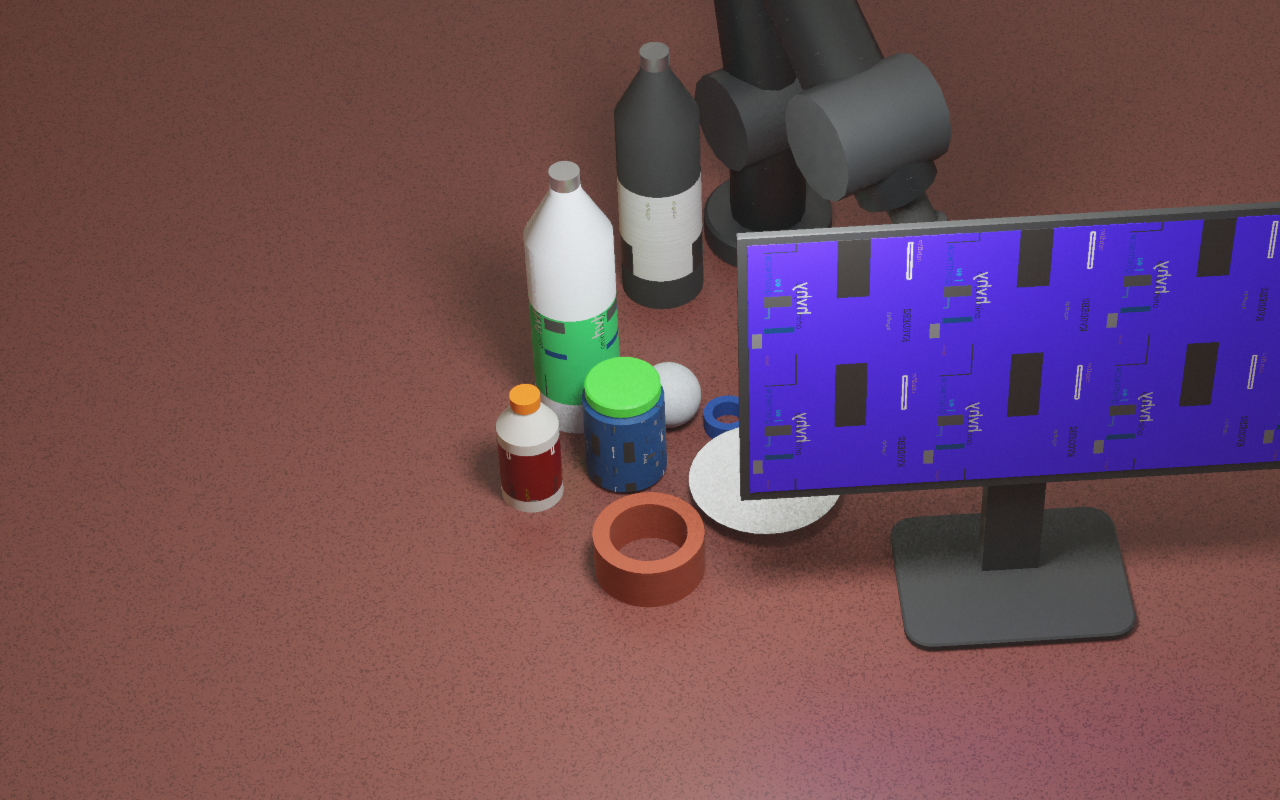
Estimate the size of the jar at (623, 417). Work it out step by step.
Physical span ≈ 13.5 cm
Edges: (621, 357), (627, 491)
Span in pixels = √((627 - 621)² + (491 - 357)²) = 134 px
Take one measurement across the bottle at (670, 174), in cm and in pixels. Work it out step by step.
Physical span ≈ 8.6 cm
Edges: (617, 176), (700, 174)
Span in pixels = √((700 - 617)² + (176 - 174)²) = 83 px
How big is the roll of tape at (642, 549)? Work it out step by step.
Physical span ≈ 10.6 cm
Edges: (594, 549), (704, 549)
Span in pixels = 704 - 594 = 110 px
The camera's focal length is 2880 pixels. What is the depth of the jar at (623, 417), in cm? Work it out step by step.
Distance = focal length · physical span / span in pixels = 2880 · 13.5 / 134 = 290.1 cm
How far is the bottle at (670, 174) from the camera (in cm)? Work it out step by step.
Distance = focal length · physical span / span in pixels = 2880 · 8.6 / 83 = 298.4 cm
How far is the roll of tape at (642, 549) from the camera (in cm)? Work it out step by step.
Distance = focal length · physical span / span in pixels = 2880 · 10.6 / 110 = 277.5 cm
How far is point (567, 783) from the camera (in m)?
2.623
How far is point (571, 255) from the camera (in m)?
2.788
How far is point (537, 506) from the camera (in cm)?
286.7
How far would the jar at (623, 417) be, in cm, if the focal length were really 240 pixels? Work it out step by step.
Distance = focal length · physical span / span in pixels = 240 · 13.5 / 134 = 24.2 cm
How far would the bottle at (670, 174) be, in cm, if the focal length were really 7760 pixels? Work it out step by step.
Distance = focal length · physical span / span in pixels = 7760 · 8.6 / 83 = 804.0 cm
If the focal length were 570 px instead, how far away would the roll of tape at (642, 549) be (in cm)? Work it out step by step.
Distance = focal length · physical span / span in pixels = 570 · 10.6 / 110 = 54.9 cm
